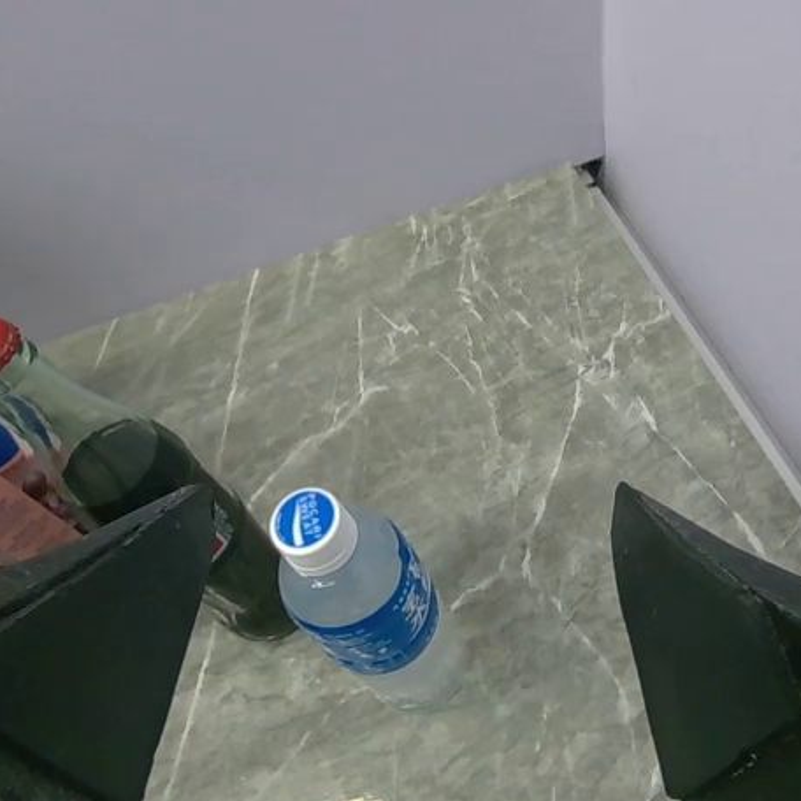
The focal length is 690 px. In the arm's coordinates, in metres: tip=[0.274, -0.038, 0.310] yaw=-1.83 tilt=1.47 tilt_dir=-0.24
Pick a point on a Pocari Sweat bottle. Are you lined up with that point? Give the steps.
Pocari Sweat bottle: at (355, 584)
Where the gripper would land if lowered straight down: (540, 743)
Error right in the image ~ -0.057 m
Error up in the image ~ 0.036 m
Image right, in the arm's axes = (cos(yaw), sin(yaw)) = (cos(-1.83), sin(-1.83)) = (-0.256, -0.967)
Image up, in the arm's axes = (-sin(yaw), cos(yaw)) = (0.967, -0.256)
Move = error right * image right + error up * image up = -0.057 * (-0.256, -0.967) + 0.036 * (0.967, -0.256) = (0.049, 0.046) m
Goal = tip + move = (0.274, -0.038) + (0.049, 0.046) = (0.323, 0.008) m
Distance to move = sqrt(0.049**2 + 0.046**2) = 0.067 m
Lined up (within 0.02 m)? 0.067 >= 0.02, so no
